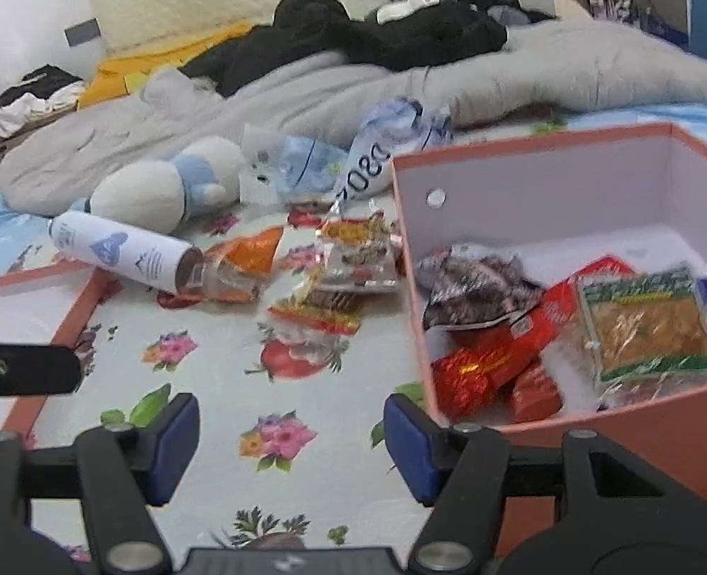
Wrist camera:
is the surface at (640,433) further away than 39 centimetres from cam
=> No.
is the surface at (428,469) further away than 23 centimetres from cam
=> No.
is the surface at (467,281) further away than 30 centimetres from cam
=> Yes.
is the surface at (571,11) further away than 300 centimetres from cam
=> No.
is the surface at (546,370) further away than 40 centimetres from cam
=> No.
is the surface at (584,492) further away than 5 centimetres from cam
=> Yes.
